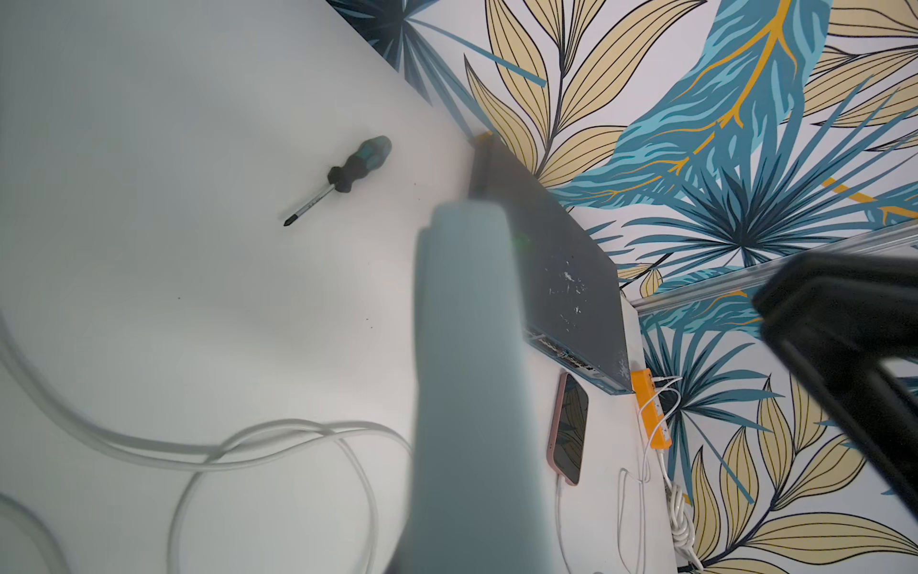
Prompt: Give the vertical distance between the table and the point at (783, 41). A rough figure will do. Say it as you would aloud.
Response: three hundred ninety-three millimetres

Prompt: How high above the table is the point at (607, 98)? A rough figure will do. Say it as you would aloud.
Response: one hundred ninety-nine millimetres

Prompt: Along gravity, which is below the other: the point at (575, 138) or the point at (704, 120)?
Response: the point at (575, 138)

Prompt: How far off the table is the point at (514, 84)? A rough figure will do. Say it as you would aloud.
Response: one hundred eight millimetres

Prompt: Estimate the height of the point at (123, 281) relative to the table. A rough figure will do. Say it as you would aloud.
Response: zero millimetres

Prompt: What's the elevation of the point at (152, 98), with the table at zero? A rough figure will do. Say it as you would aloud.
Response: zero millimetres

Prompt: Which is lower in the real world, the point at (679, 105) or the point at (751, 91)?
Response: the point at (679, 105)

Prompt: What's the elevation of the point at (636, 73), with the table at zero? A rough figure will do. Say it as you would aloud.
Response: two hundred forty-four millimetres

